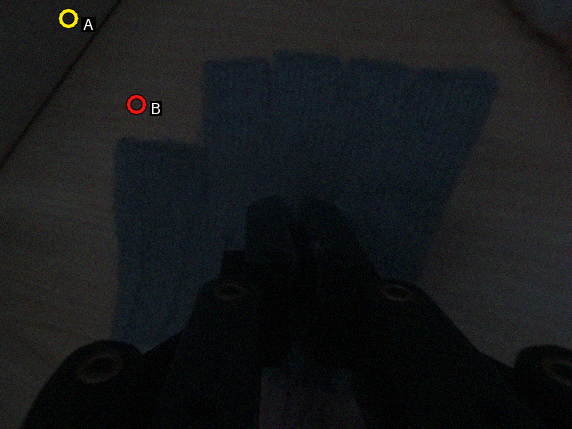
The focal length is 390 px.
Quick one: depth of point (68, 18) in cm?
22.5 cm.
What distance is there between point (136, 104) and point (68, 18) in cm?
7.6 cm.
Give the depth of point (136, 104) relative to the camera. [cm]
21.3 cm.
